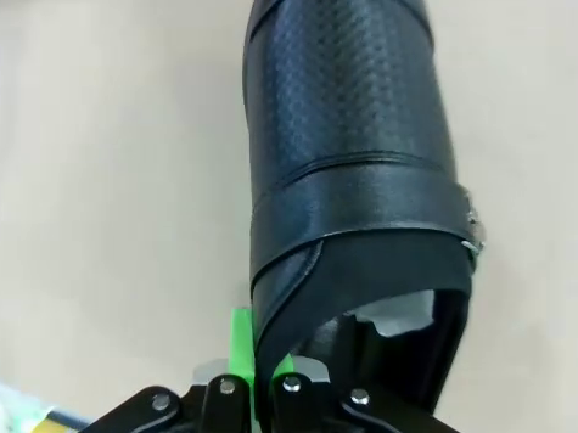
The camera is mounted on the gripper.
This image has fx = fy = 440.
Does the black glossy shoe at pixel (352, 129) fall at a range of less than 7 inches from the camera?
Yes.
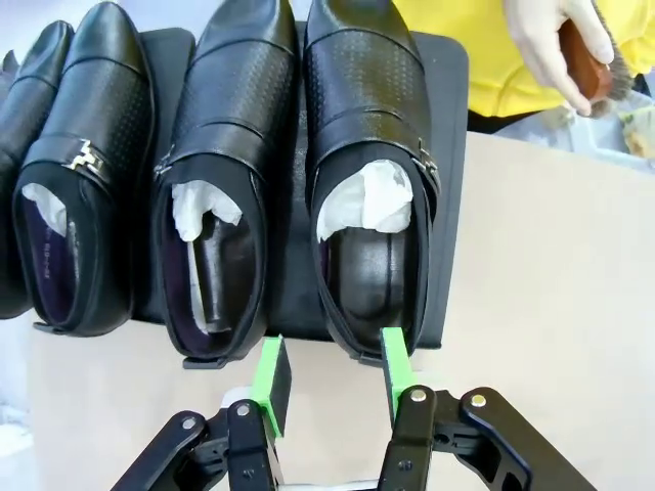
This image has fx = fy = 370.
Does the shoes at pixel (235, 174) fall at a range of less than 20 inches from the camera?
Yes.
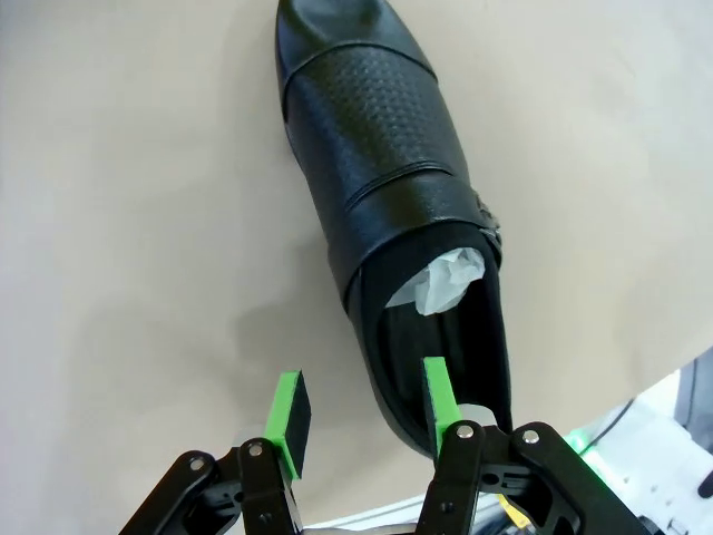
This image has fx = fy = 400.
Does the shoe at pixel (389, 190) fall at a range of less than 10 inches from the camera?
Yes.
